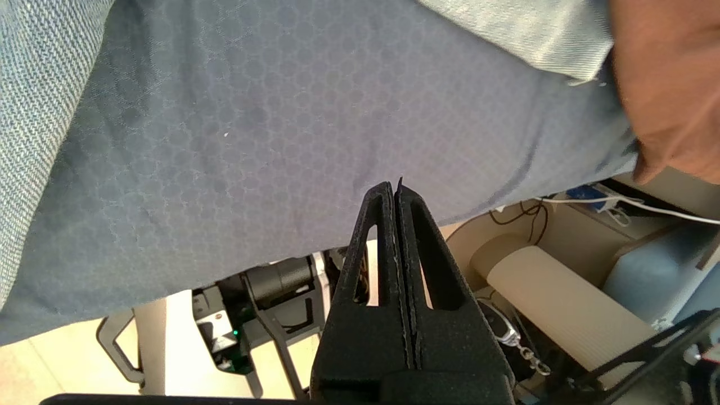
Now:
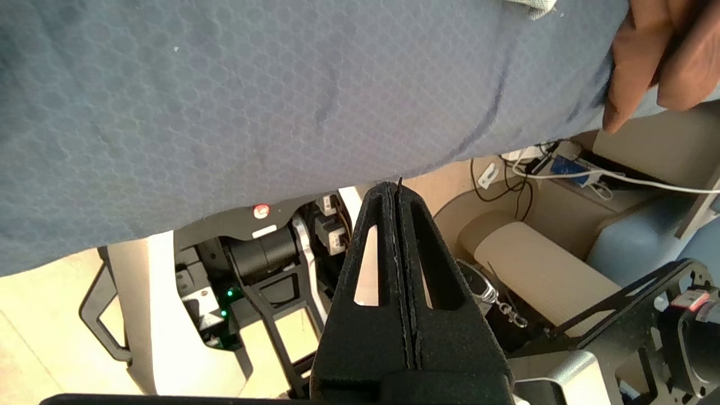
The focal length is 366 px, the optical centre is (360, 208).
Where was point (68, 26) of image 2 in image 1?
[129, 126]
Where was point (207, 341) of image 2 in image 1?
[219, 364]
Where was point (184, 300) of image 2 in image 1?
[199, 323]
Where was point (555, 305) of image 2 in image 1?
[573, 336]
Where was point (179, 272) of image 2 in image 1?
[195, 296]
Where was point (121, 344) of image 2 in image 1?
[135, 366]
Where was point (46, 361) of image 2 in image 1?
[59, 376]
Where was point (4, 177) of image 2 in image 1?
[56, 260]
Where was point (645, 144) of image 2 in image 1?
[665, 172]
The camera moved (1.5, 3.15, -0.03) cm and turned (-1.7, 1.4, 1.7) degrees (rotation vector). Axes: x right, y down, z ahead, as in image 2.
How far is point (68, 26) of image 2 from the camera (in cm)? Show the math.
Same point in image 1: (129, 126)
Lens distortion: small
Without the rotation = (129, 126) rotated by (1.7, -1.4, -1.7) degrees = (112, 120)
Shift in y = 120 - 26 = 94 px
Pixels from centre = 120 - 208 = -88 px
Depth = (focal length · move down - pixels from centre · move ahead) / shift = (366 · 3.15 - (-88) · (-0.03)) / 94 = (1152.9 - 2.64) / 94 = 1150.26 / 94 = 12.2 cm
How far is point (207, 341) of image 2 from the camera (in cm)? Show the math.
Same point in image 1: (219, 364)
Lens distortion: small
Without the rotation = (219, 364) rotated by (1.7, -1.4, -1.7) degrees = (215, 357)
Shift in y = 357 - 341 = 16 px
Pixels from centre = 357 - 208 = 149 px
Depth = (focal length · move down - pixels from centre · move ahead) / shift = (366 · 3.15 - 149 · (-0.03)) / 16 = (1152.9 - (-4.47)) / 16 = 1157.37 / 16 = 72.3 cm
